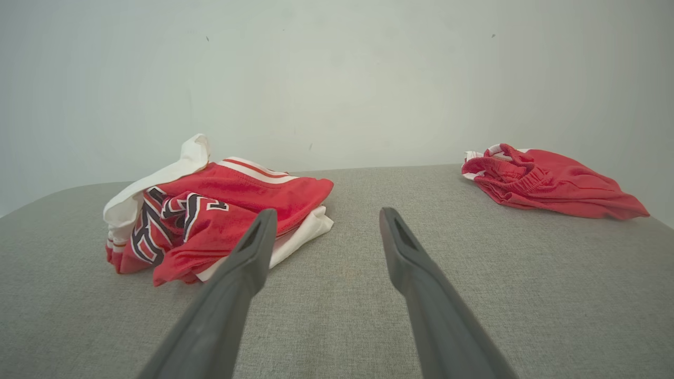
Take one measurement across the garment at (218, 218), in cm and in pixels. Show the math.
Actual size ≈ 20.2 cm
Endpoints: (108, 237), (323, 201)
Size in the image = √((323 - 108)² + (237 - 201)²) = 218 px
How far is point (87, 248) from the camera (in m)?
0.30
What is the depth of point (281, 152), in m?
0.64
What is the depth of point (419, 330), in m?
0.07
